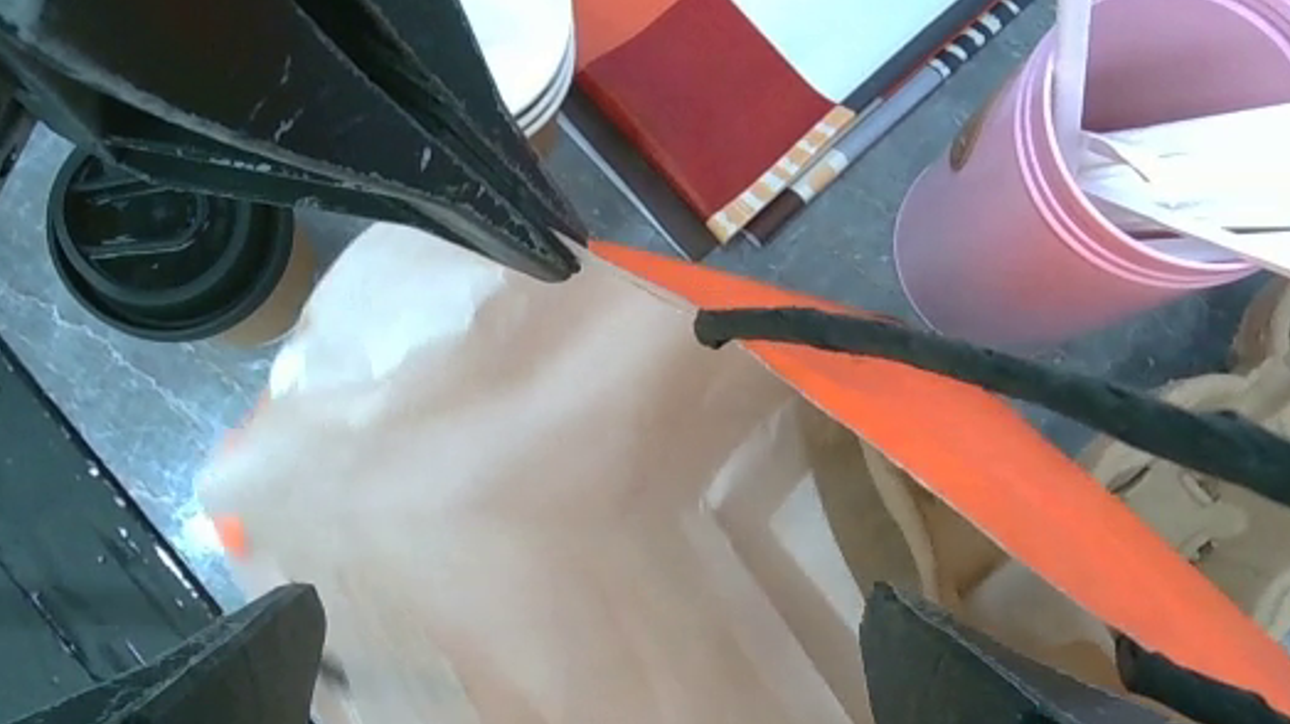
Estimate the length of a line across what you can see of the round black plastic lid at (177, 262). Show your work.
Real size ~ 7.8 cm
Endpoints: (49, 226), (269, 289)
Size in the image = sqrt((269 - 49)**2 + (289 - 226)**2) = 229 px
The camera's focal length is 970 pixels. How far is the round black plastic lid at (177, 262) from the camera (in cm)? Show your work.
Depth = focal length * real size / size in the image = 970 * 7.8 / 229 = 33.0 cm
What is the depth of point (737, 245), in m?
0.455
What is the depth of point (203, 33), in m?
0.094
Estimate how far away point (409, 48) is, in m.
0.126
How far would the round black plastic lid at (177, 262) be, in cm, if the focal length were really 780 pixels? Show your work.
Depth = focal length * real size / size in the image = 780 * 7.8 / 229 = 26.6 cm
